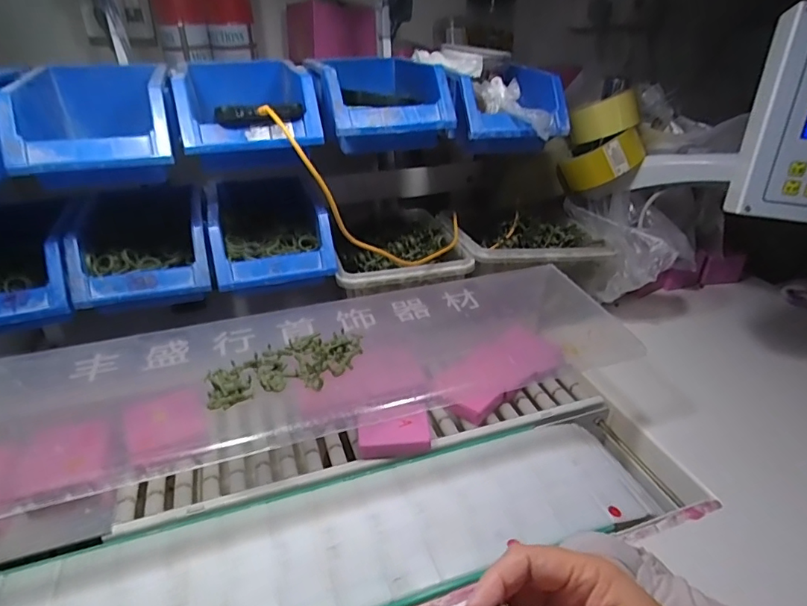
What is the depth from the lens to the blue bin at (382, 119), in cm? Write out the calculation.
Opposite edges: (319, 108), (453, 101)
Physical size across the view ~ 14.8 cm
Size in the image = sqrt((453 - 319)**2 + (108 - 101)**2) = 134 px
Focal length ~ 490 px
Distance from the camera = focal length * physical size / size in the image = 490 * 14.8 / 134 = 54.1 cm
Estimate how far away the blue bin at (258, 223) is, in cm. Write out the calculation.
Opposite edges: (209, 239), (330, 223)
Physical size across the view ~ 14.2 cm
Size in the image = sqrt((330 - 209)**2 + (239 - 223)**2) = 122 px
Distance from the camera = focal length * physical size / size in the image = 490 * 14.2 / 122 = 57.0 cm
